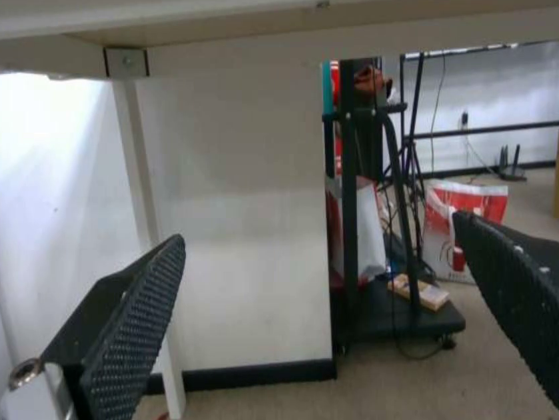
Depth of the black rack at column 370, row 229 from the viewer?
approx. 42.6 inches

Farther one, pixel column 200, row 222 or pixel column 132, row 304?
pixel column 200, row 222

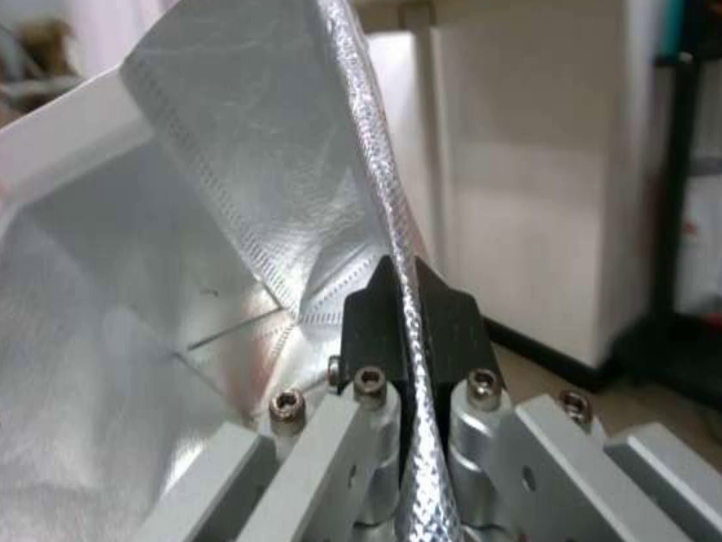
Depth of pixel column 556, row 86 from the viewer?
approx. 35.7 inches

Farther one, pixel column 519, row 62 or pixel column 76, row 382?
pixel column 519, row 62

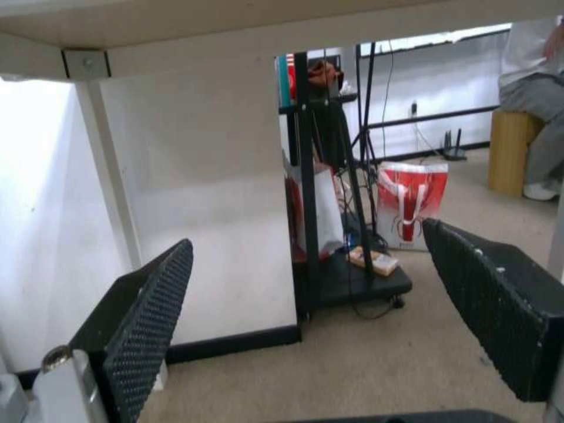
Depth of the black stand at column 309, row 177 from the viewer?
approx. 37.1 inches

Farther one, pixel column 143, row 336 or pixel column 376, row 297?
pixel column 376, row 297

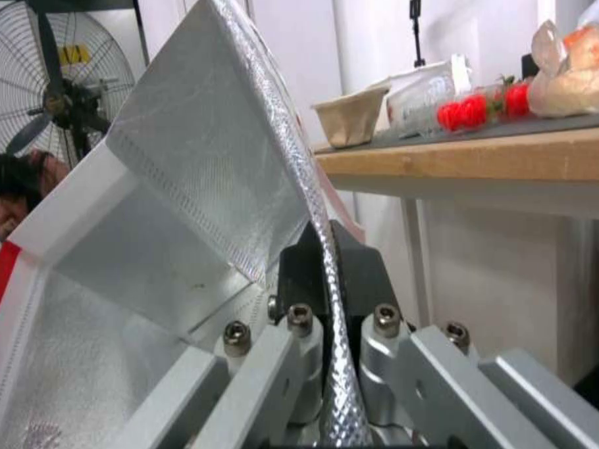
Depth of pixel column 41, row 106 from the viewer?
approx. 48.1 inches

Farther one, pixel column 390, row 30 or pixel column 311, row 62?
pixel column 311, row 62

